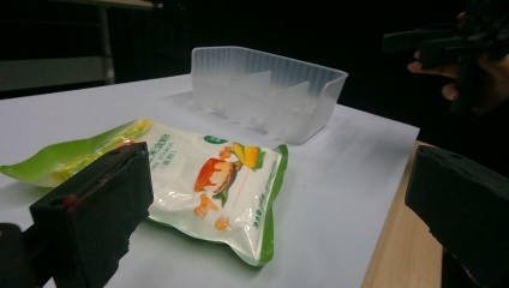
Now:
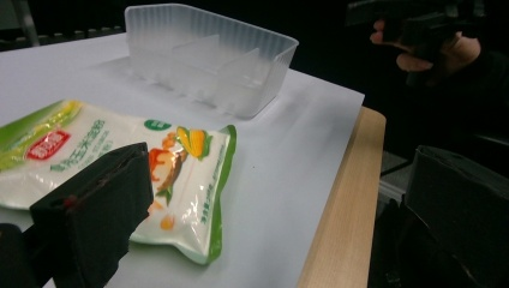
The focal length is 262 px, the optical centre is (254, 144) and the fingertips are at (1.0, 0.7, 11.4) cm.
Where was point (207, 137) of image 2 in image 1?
[260, 152]
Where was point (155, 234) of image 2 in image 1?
[209, 233]
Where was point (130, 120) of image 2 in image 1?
[191, 135]
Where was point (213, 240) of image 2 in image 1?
[264, 245]
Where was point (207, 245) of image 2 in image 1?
[258, 249]
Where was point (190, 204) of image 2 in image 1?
[243, 209]
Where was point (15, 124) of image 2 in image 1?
[99, 135]
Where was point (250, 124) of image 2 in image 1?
[300, 148]
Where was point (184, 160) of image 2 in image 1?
[239, 169]
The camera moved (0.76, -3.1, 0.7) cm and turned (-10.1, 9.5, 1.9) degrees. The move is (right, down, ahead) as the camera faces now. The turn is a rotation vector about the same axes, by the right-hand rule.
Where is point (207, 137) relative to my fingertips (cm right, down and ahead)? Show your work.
Match in image 1: (260, 152)
Lens distortion: small
With the camera's turn undone = (260, 152) rotated by (10.1, -9.5, -1.9) degrees = (216, 106)
Shift in y = 106 − 137 = -31 px
Pixels from centre = 106 − 144 = -38 px
Depth = (focal length × move down − pixels from centre × move ahead) ÷ shift = (262 × (-3.1) − (-38) × 0.7) ÷ (-31) = (-812.2 − (-26.6)) ÷ (-31) = -785.6 ÷ (-31) = 25.3 cm
Right of the camera = (x − centre x) × depth ÷ focal length = (207 − 254) × 25.3 ÷ 262 = -4.5 cm
Down from the camera = (y − centre y) × depth ÷ focal length = (137 − 144) × 25.3 ÷ 262 = -0.7 cm
From the fingertips = (right, down, depth) − fingertips = (-4.5, -0.7, 25.3) − (1.0, 0.7, 11.4) = (-5.5, -1.4, 13.9) cm
Would the fingertips close on that exact spot? no
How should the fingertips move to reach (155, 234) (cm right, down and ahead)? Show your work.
Match in image 1: (209, 233)
Lens distortion: small
With the camera's turn undone = (209, 233) rotated by (10.1, -9.5, -1.9) degrees = (168, 189)
Shift in y = 189 − 234 = -45 px
Pixels from centre = 189 − 144 = 45 px
Depth = (focal length × move down − pixels from centre × move ahead) ÷ shift = (262 × (-3.1) − 45 × 0.7) ÷ (-45) = (-812.2 − 31.5) ÷ (-45) = -843.7 ÷ (-45) = 18.7 cm
Right of the camera = (x − centre x) × depth ÷ focal length = (155 − 254) × 18.7 ÷ 262 = -7.1 cm
Down from the camera = (y − centre y) × depth ÷ focal length = (234 − 144) × 18.7 ÷ 262 = 6.4 cm
From the fingertips = (right, down, depth) − fingertips = (-7.1, 6.4, 18.7) − (1.0, 0.7, 11.4) = (-8.1, 5.7, 7.3) cm
Would the fingertips close on that exact spot? no
